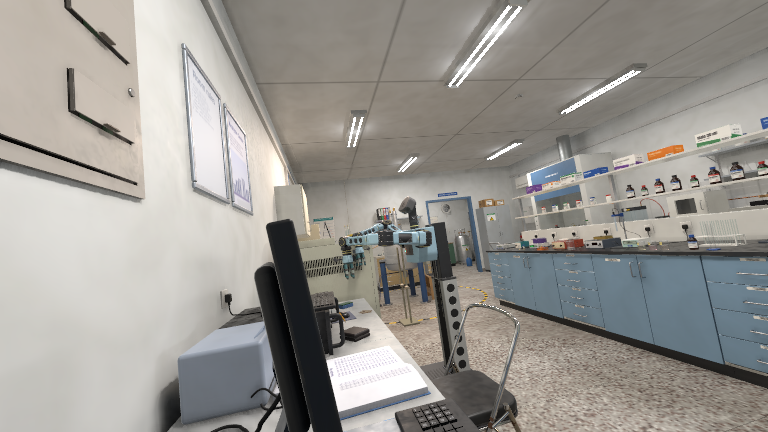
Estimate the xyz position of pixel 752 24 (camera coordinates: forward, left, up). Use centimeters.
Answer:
(315.5, -396.5, 206.0)

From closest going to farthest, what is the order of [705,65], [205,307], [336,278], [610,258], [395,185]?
[205,307] < [336,278] < [610,258] < [705,65] < [395,185]

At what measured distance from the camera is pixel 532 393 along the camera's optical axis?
2.093 metres

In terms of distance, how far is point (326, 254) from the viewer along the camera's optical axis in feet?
7.966

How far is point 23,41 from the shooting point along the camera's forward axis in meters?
0.527

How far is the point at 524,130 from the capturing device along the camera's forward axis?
5725 mm

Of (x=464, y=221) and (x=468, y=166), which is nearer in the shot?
(x=468, y=166)

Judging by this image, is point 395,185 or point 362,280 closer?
point 362,280

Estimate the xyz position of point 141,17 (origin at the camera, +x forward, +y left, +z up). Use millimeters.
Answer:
(970, 802, 657)

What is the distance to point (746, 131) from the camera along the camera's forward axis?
395.0 cm

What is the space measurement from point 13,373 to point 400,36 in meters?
2.935

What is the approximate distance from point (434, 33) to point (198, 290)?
2.711 meters

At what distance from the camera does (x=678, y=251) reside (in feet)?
6.961

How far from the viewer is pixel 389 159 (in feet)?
21.340

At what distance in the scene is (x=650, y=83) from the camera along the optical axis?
431.8cm

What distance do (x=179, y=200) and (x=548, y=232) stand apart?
4436 mm

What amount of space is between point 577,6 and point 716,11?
160.5cm

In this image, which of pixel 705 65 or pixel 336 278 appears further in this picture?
pixel 705 65

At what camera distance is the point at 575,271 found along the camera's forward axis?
303.6cm

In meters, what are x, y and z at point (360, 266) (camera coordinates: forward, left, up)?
(2.472, 0.198, -0.426)

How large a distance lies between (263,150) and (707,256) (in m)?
3.707

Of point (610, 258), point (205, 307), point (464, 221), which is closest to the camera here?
point (205, 307)

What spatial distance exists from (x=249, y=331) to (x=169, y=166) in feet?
2.131
